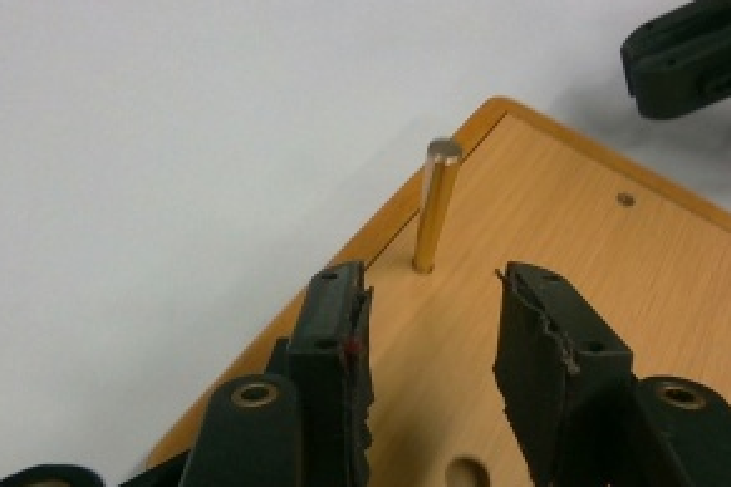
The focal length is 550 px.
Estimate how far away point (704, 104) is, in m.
0.181
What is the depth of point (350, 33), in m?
0.249
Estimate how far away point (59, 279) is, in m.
0.162
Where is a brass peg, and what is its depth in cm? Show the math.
Pixel: (435, 204)
Edges: (418, 272), (448, 137)
Size in pixels = sqrt((448 - 418)^2 + (272 - 137)^2) = 138 px
Real size ≈ 3.8 cm
Depth = focal length * real size / size in pixels = 550 * 3.8 / 138 = 15.1 cm
